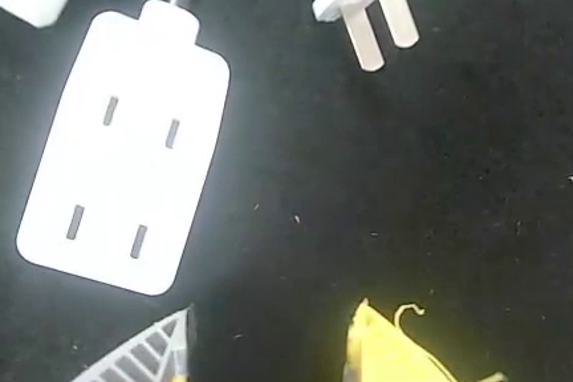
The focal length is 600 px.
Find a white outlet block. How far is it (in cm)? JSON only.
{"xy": [134, 130], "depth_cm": 11.1}
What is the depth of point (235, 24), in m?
0.13
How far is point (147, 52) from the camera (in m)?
0.11
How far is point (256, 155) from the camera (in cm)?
13.9
